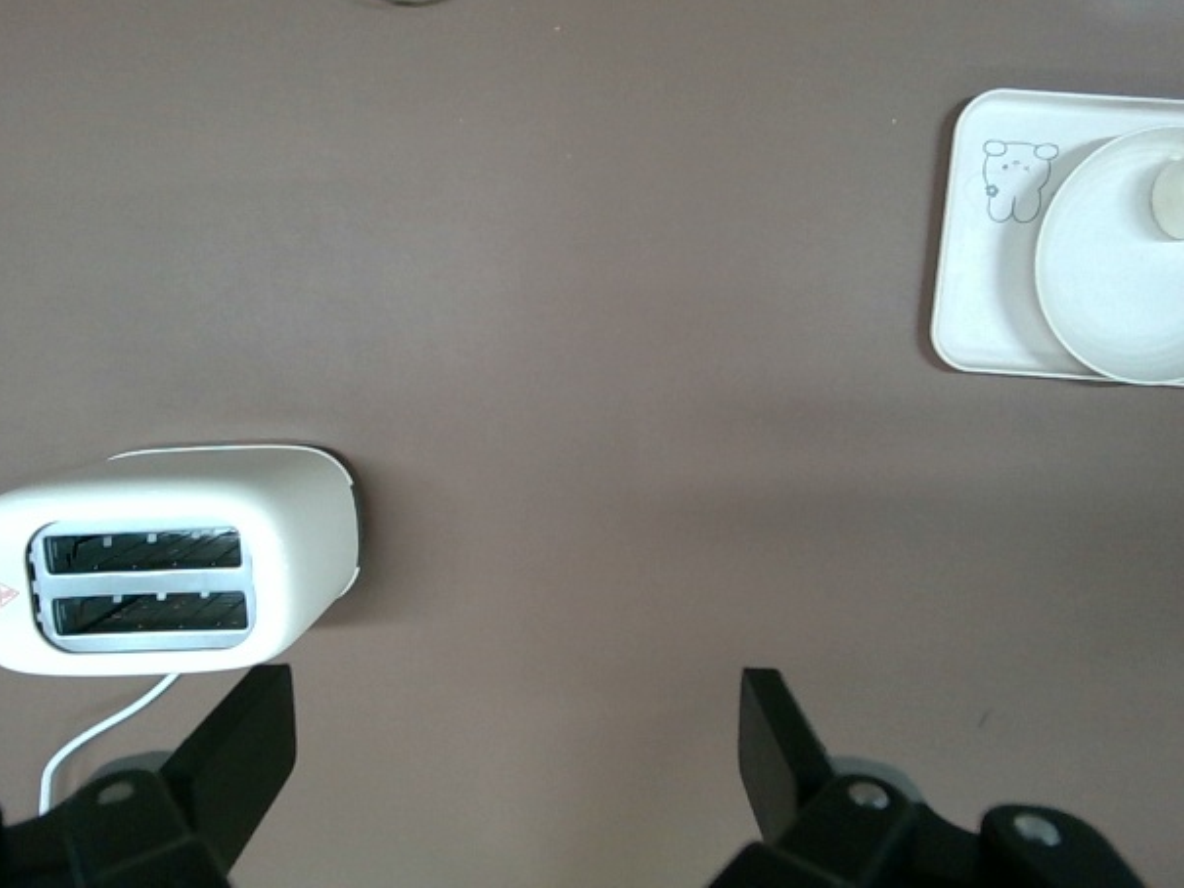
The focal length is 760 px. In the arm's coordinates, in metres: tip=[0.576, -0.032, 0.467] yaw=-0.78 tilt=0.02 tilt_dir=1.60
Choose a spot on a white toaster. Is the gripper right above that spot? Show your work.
White toaster: pixel (157, 566)
Spot straight below the gripper: (561, 459)
Gap right in the picture ≈ -0.271 m
Gap up in the picture ≈ -0.052 m
Picture right, in the arm's axes = (cos(yaw), sin(yaw)) = (cos(-0.78), sin(-0.78)) = (0.711, -0.703)
Picture up, in the arm's axes = (-sin(yaw), cos(yaw)) = (0.703, 0.711)
Move = gap right * picture right + gap up * picture up = -0.271 * (0.711, -0.703) + (-0.052) * (0.703, 0.711) = (-0.229, 0.154) m
Goal = tip + move = (0.576, -0.032) + (-0.229, 0.154) = (0.347, 0.122) m
Distance to move = sqrt((-0.229)^2 + 0.154^2) = 0.276 m
Lined up (within 0.02 m)? 0.276 >= 0.02, so no
